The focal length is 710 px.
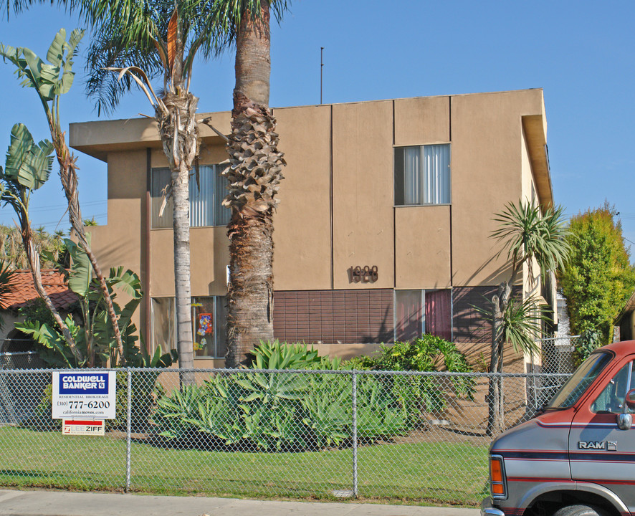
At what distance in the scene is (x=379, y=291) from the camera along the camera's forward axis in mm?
15086

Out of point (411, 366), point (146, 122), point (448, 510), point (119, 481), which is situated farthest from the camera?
point (146, 122)

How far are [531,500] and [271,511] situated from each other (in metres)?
3.42

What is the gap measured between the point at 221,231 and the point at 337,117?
12.0 ft

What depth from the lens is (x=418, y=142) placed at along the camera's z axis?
1508 cm

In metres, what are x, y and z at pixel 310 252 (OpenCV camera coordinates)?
(-0.15, -0.12, 15.55)

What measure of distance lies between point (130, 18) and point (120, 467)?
8357 mm

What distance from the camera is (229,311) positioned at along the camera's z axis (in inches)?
517

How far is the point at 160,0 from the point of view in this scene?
13859 millimetres

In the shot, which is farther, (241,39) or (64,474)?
(241,39)

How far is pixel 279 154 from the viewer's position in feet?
45.9

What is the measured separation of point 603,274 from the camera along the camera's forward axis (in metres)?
26.2

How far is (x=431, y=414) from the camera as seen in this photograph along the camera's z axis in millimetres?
13211

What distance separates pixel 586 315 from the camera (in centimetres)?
2605

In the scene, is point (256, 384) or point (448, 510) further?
point (256, 384)

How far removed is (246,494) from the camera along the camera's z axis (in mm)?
8688

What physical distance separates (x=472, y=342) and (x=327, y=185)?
4532 millimetres

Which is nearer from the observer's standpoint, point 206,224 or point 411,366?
point 411,366

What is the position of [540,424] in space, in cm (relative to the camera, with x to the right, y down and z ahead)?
(177, 132, 566)

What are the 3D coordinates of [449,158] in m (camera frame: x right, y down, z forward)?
(2.76, -2.08, 14.98)

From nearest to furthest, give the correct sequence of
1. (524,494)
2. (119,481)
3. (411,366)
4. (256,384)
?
(524,494) < (119,481) < (256,384) < (411,366)

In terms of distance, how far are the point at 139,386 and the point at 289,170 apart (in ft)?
18.4

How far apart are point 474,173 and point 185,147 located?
19.3ft
